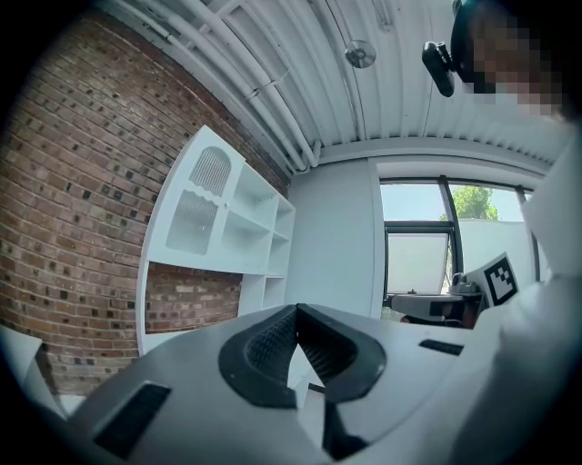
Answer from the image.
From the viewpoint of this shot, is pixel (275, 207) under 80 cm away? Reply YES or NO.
NO
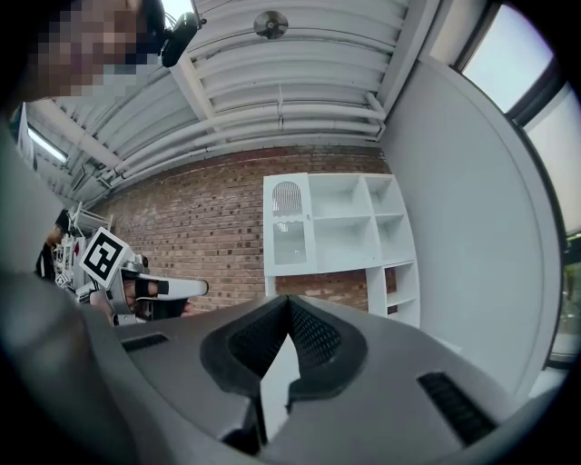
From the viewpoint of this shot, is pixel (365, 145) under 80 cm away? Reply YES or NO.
NO
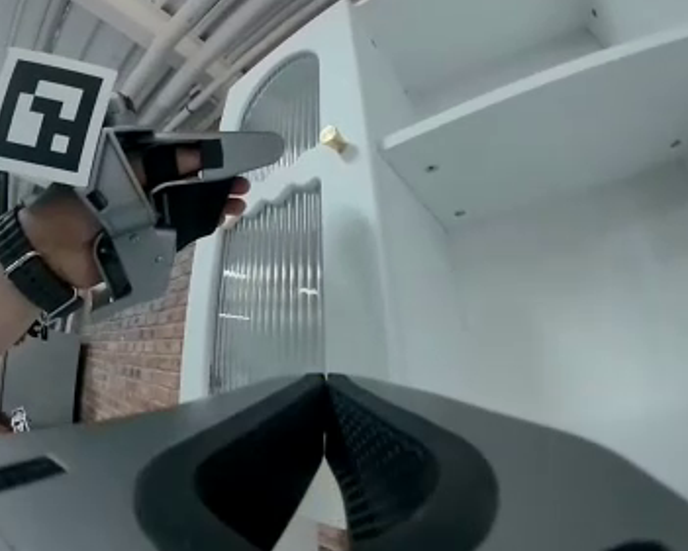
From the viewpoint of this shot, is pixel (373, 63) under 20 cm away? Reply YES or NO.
NO
